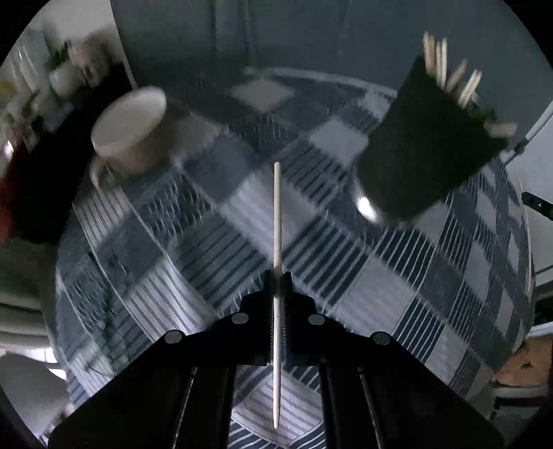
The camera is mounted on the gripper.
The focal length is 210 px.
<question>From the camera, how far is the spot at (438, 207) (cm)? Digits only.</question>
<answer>24.9</answer>
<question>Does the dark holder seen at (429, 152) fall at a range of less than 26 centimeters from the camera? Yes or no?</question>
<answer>yes</answer>
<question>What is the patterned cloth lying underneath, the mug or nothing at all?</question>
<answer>The mug</answer>
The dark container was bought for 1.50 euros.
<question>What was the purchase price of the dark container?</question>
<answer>1.50 euros</answer>
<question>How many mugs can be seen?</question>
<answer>One</answer>
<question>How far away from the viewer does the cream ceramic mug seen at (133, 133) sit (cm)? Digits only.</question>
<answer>17.5</answer>
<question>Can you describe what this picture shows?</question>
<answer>A dark gripper is at a thin pale stick above a table with a patchwork-patterned cloth, where a pale mug and a dark container of sticks also stand.</answer>
